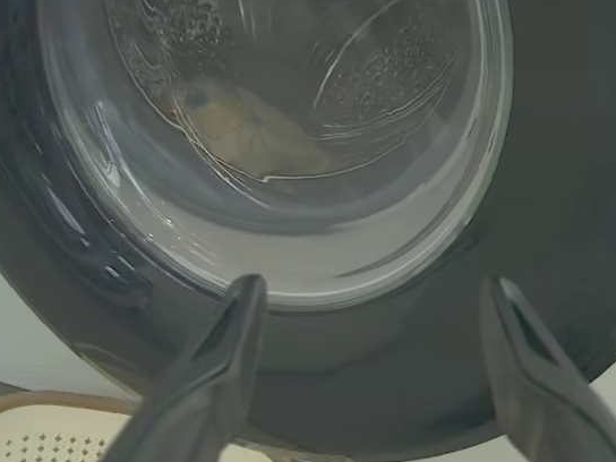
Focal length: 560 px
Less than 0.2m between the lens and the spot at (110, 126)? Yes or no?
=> no
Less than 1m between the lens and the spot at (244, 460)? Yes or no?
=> yes
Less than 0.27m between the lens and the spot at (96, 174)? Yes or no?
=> no
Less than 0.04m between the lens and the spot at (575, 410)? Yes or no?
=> no
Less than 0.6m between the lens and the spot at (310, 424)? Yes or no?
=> yes
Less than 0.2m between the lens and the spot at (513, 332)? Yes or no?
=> yes
